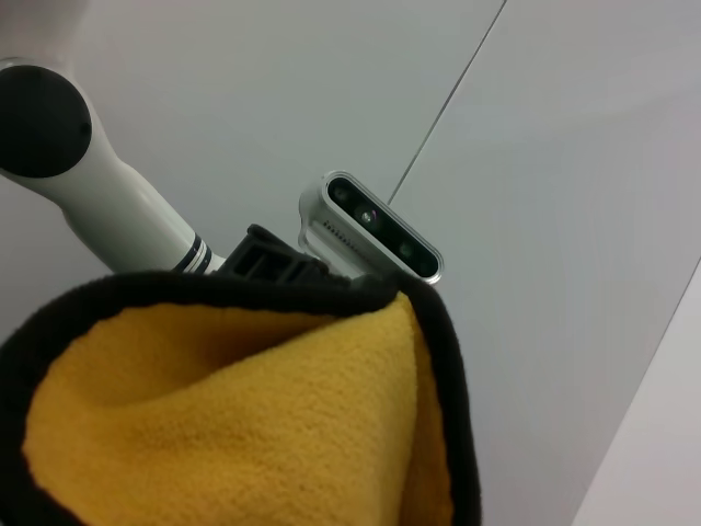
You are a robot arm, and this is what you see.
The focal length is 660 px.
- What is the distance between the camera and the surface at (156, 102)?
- About 668 mm.
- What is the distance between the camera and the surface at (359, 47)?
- About 727 mm.
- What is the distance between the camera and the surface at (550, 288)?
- About 825 mm.
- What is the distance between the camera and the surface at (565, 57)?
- About 805 mm.
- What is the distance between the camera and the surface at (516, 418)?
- About 822 mm.
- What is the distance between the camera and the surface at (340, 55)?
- About 721 mm.
